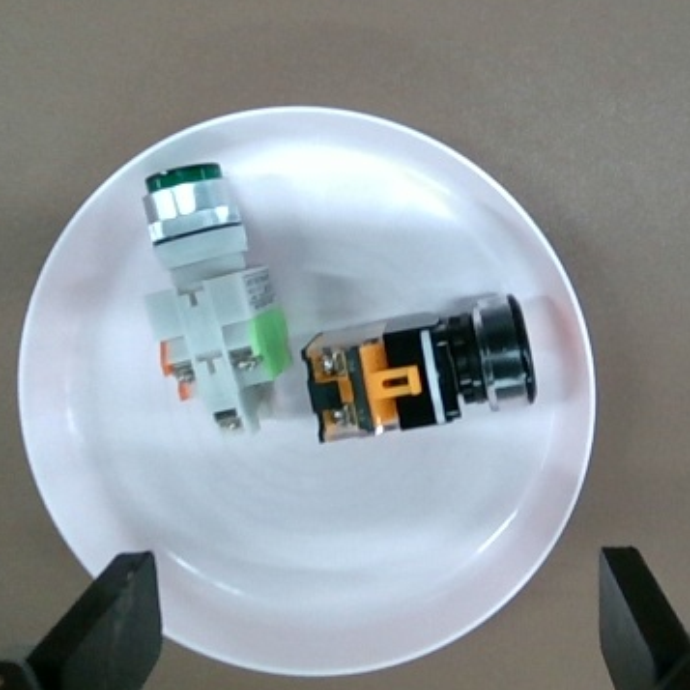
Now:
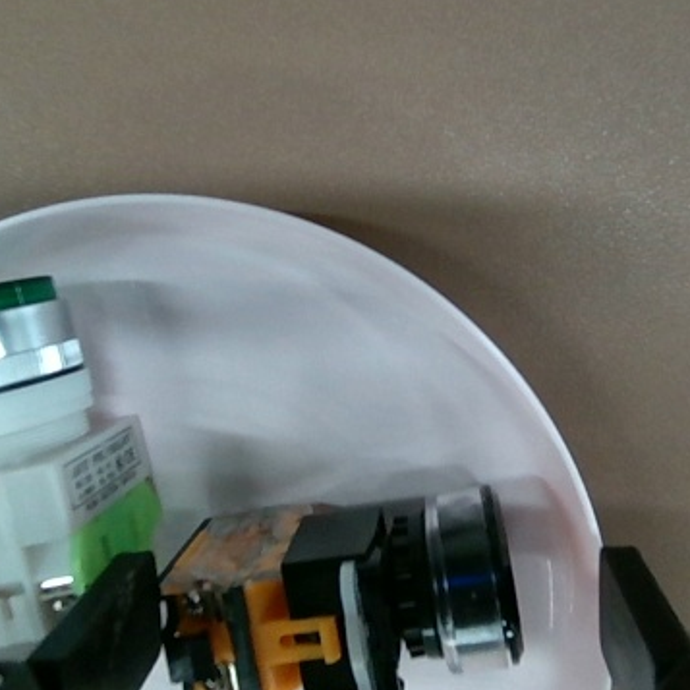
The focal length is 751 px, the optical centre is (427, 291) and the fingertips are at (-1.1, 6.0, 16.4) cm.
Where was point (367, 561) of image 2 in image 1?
[436, 332]
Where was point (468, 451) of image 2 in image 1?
[496, 281]
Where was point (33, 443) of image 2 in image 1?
[216, 267]
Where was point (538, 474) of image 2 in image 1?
[544, 294]
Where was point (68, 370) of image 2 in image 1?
[233, 223]
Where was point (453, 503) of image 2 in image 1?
[489, 304]
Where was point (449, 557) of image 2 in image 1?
[489, 333]
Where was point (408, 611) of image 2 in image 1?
[463, 367]
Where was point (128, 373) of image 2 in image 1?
[264, 236]
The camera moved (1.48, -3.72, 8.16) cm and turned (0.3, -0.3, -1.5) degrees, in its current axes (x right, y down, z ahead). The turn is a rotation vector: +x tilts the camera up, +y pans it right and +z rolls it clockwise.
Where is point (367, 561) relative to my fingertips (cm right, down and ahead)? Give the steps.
Same point in image 1: (436, 332)
Lens distortion: small
Corrected for the turn = (436, 332) rotated by (-0.3, 0.3, 1.5) degrees = (439, 336)
Shift in y = 336 − 561 = -225 px
Pixels from centre = 336 − 291 = 45 px
Depth = (focal length × move down − pixels from centre × move ahead) / shift = (751 × (-3.72) − 45 × 8.16) / (-225) = (-2793.72 − 367.2) / (-225) = -3160.92 / (-225) = 14.0 cm
Right of the camera = (x − centre x) × depth / focal length = (367 − 427) × 14.0 / 751 = -1.1 cm
Down from the camera = (y − centre y) × depth / focal length = (561 − 291) × 14.0 / 751 = 5.0 cm
Offset = (right, down, depth) − fingertips = (-1.1, 5.0, 14.0) − (-1.1, 6.0, 16.4) = (0.0, -1.0, -2.4) cm
Would the fingertips close on that exact spot? maybe
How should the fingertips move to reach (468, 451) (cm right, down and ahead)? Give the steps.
Same point in image 1: (496, 281)
Lens distortion: small
Corrected for the turn = (496, 281) rotated by (-0.3, 0.3, 1.5) degrees = (500, 287)
Shift in y = 287 − 451 = -164 px
Pixels from centre = 287 − 291 = -4 px
Depth = (focal length × move down − pixels from centre × move ahead) / shift = (751 × (-3.72) − (-4) × 8.16) / (-164) = (-2793.72 − (-32.64)) / (-164) = -2761.08 / (-164) = 16.8 cm
Right of the camera = (x − centre x) × depth / focal length = (468 − 427) × 16.8 / 751 = 0.9 cm
Down from the camera = (y − centre y) × depth / focal length = (451 − 291) × 16.8 / 751 = 3.6 cm
Offset = (right, down, depth) − fingertips = (0.9, 3.6, 16.8) − (-1.1, 6.0, 16.4) = (2.0, -2.4, 0.4) cm
Would the fingertips close on that exact spot? no
